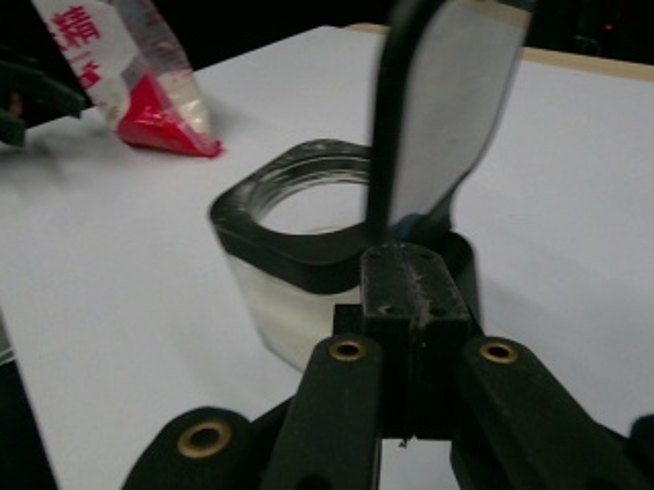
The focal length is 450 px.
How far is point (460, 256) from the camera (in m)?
0.145
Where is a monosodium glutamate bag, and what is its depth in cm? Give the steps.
Pixel: (117, 41)
Opposite edges: (91, 97), (179, 44)
Apparent size = √((179 − 91)² + (97 − 44)²) = 103 px
Actual size ≈ 8.7 cm
Distance = focal length × actual size / apparent size = 450 × 8.7 / 103 = 38.0 cm
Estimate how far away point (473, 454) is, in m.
0.068
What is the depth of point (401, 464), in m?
0.172
